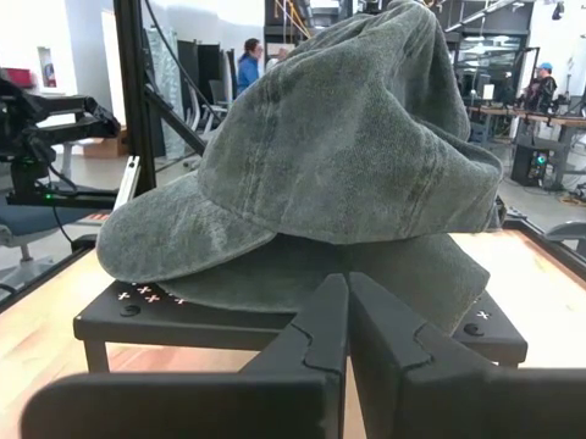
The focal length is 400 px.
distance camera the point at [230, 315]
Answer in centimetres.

19.8 cm

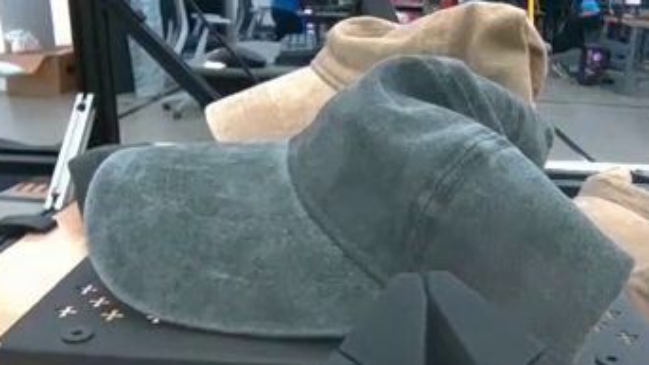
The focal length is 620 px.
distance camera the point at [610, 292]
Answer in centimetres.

16.5 cm

